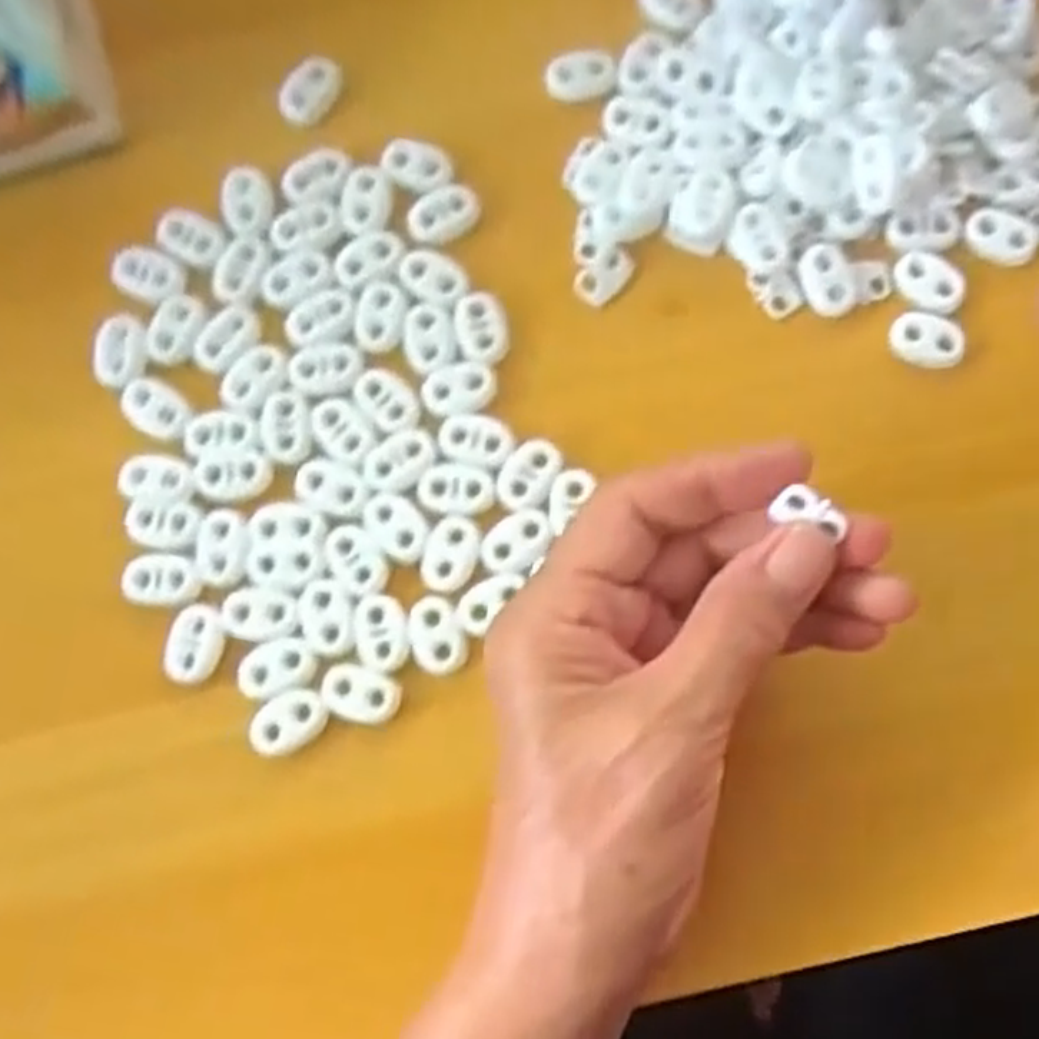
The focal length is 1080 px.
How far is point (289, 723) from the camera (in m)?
0.306
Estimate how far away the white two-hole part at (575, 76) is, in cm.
34.0
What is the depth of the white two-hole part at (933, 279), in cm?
32.7
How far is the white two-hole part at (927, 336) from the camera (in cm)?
32.5
